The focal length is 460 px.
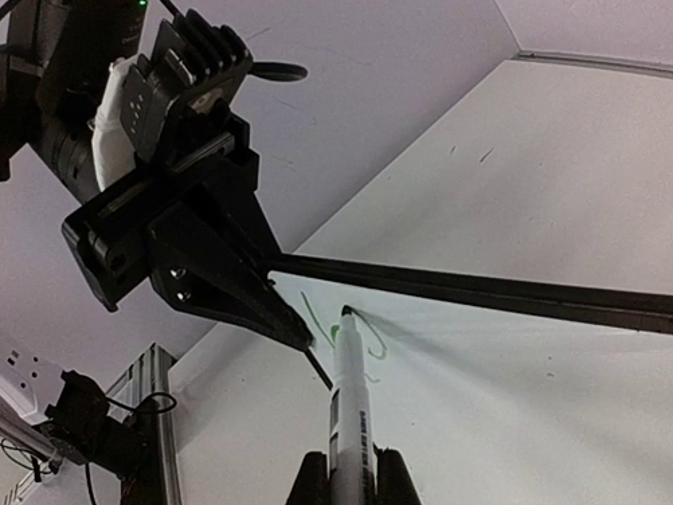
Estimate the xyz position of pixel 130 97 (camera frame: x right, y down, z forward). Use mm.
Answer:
(-66, -49, 133)

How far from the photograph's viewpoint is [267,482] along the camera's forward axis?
0.390 metres

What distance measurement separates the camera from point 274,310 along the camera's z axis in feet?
0.613

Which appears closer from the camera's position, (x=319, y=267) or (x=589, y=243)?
(x=319, y=267)

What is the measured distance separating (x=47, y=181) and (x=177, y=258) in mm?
480

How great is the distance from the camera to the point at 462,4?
61.6 centimetres

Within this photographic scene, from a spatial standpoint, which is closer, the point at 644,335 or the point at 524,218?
the point at 644,335

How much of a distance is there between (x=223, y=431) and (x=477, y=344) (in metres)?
0.438

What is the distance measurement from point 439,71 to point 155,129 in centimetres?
60.1

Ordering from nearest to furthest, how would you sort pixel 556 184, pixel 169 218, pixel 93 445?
pixel 169 218, pixel 556 184, pixel 93 445

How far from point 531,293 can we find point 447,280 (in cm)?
2.3

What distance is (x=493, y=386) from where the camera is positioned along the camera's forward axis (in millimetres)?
124

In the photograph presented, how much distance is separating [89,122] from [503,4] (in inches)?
25.33

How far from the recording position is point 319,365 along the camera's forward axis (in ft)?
0.700

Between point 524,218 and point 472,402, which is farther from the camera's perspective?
point 524,218

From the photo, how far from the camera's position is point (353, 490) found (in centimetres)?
8.6

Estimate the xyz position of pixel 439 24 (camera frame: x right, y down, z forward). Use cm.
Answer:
(15.2, -33.7, 61.8)

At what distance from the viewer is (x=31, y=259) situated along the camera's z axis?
55.6 cm

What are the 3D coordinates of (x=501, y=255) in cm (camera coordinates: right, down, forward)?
(14.9, 0.4, 40.1)

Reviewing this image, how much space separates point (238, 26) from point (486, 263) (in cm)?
41.8

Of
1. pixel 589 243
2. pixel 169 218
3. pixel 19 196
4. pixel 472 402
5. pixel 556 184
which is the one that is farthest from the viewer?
pixel 19 196

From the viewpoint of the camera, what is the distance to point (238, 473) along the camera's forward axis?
0.421m

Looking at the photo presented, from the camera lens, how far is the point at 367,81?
61.9cm
